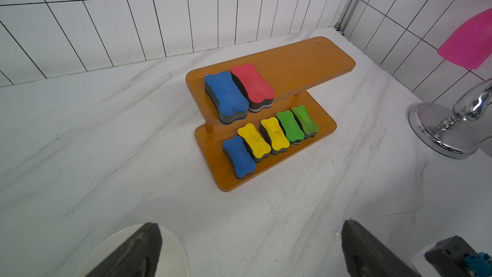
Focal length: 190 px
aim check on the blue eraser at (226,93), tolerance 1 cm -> No
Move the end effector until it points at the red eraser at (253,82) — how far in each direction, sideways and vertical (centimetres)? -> Right 1.1 cm and up 1.2 cm
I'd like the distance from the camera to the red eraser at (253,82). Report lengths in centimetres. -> 25.7 cm
